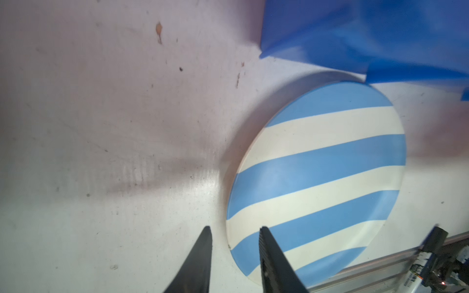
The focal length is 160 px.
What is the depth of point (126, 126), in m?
0.108
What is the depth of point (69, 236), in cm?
11.5
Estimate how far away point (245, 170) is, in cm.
12.4
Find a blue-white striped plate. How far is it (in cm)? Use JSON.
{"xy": [316, 185], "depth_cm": 15.4}
